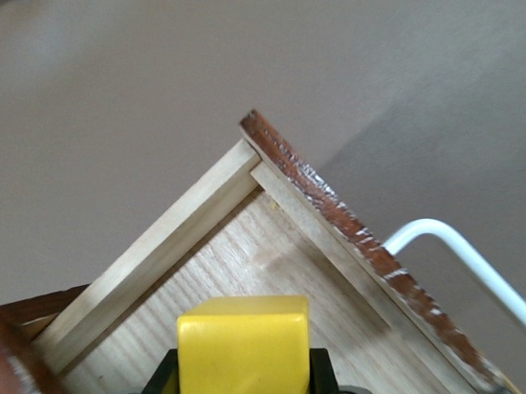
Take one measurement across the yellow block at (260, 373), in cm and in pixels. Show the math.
Actual size ≈ 5.0 cm
Edge pixels: (178, 376), (308, 372)
Size in pixels = sqrt((308 - 178)^2 + (376 - 372)^2) = 130 px
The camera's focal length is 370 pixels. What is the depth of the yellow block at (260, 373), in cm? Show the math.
Depth = focal length * actual size / size in pixels = 370 * 5.0 / 130 = 14.2 cm
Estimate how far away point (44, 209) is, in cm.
36.4
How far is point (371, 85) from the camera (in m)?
0.315
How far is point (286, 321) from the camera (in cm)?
13.6
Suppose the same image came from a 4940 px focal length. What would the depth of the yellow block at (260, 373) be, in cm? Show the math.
Depth = focal length * actual size / size in pixels = 4940 * 5.0 / 130 = 190.0 cm
